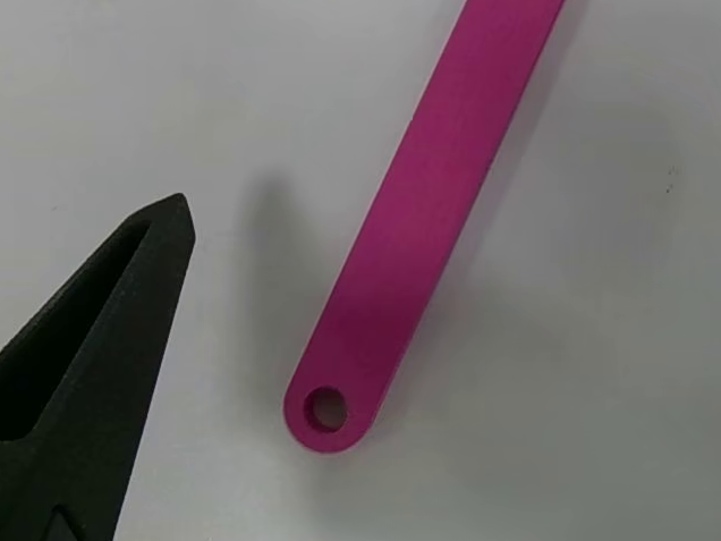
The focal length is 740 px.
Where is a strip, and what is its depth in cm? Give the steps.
Pixel: (434, 169)
Endpoints: (399, 145), (483, 183)
Apparent size = √((483 − 399)² + (183 − 145)²) = 92 px
Physical size ≈ 1.9 cm
Distance from the camera = focal length × physical size ÷ apparent size = 740 × 1.9 ÷ 92 = 15.3 cm
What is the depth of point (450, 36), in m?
0.153
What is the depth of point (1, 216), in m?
0.167
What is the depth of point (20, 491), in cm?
7.2
